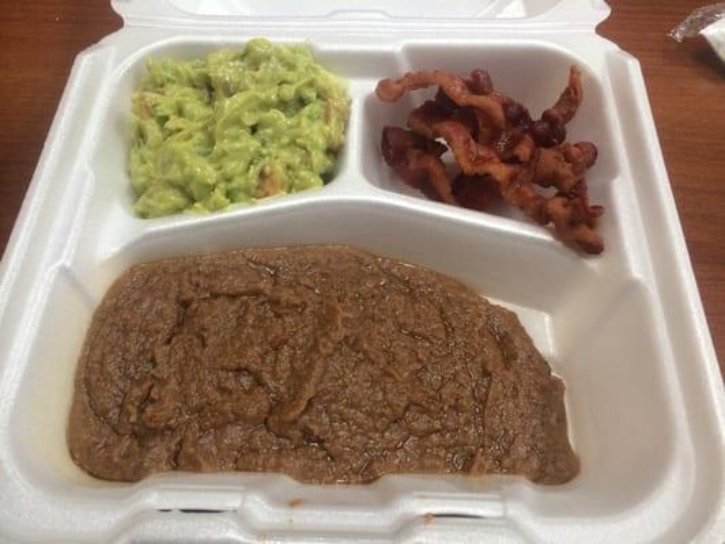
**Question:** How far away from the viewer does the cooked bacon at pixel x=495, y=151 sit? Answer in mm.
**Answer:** 374 mm

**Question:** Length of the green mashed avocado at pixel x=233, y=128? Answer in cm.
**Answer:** 8.8 cm

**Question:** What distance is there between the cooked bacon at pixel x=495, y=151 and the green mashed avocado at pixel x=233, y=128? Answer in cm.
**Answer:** 10.1 cm

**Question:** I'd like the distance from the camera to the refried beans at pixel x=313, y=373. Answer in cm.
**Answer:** 33.4 cm

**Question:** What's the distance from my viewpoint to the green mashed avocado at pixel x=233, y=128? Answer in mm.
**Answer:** 374 mm

